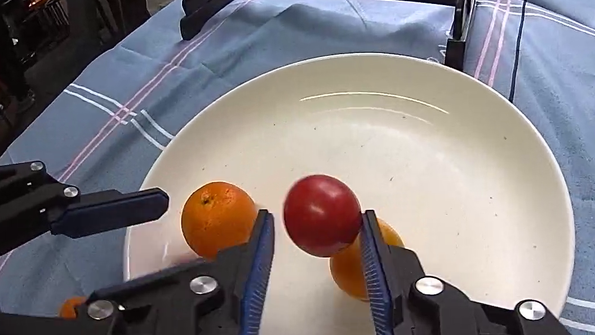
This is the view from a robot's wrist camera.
I'm wondering how far the red tomato @ column 323, row 217 is from the white plate @ column 429, row 149. Report lengths in cm.
13.8cm
Please work out how wide the red tomato is. Report lengths in cm.
2.6cm
What's the z-distance of the white plate from the camera, in cm?
22.3cm
